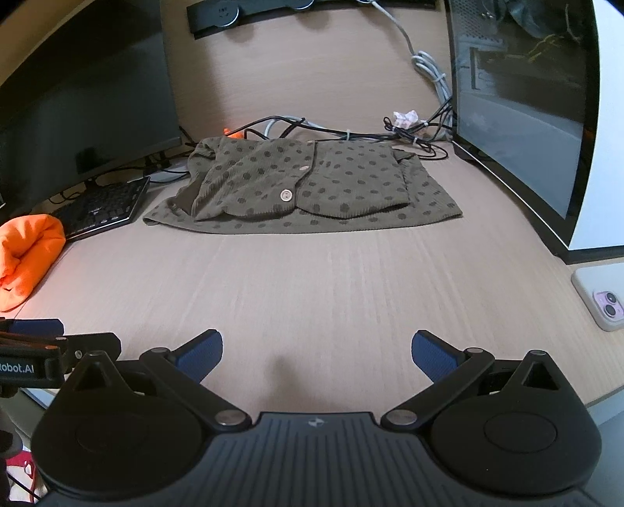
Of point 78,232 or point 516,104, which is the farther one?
point 78,232

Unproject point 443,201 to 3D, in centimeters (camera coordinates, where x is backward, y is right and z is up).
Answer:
(-31.0, 14.6, 7.6)

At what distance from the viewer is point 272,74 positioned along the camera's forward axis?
0.48 meters

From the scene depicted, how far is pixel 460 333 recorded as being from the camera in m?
0.18

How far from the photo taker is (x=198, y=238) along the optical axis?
1.100 ft

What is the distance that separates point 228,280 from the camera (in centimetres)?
26.2

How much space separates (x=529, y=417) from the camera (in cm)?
4.5

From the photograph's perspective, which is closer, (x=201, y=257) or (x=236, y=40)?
(x=201, y=257)

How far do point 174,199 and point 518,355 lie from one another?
0.46m

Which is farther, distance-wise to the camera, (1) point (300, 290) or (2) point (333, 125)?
(2) point (333, 125)

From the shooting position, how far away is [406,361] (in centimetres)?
17.4

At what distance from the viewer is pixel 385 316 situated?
0.676 ft

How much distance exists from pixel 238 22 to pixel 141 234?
17.19 inches

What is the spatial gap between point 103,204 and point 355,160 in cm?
46.7

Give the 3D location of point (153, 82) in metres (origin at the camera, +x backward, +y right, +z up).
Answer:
(-0.382, -0.286, 0.324)

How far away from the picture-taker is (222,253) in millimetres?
300

